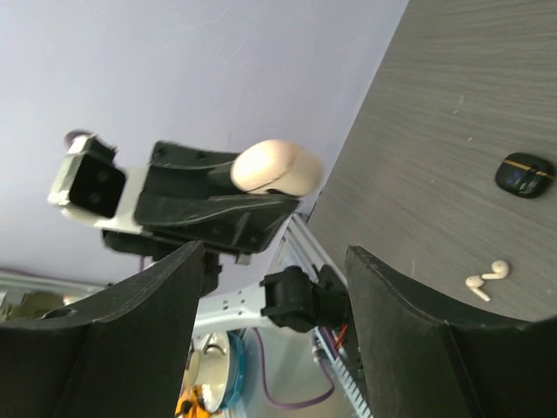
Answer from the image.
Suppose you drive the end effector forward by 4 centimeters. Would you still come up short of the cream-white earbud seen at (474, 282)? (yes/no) yes
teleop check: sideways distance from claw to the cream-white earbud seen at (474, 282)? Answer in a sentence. Centering the tool tip on the cream-white earbud seen at (474, 282) calls for a sideways translation of 8.7 inches right.
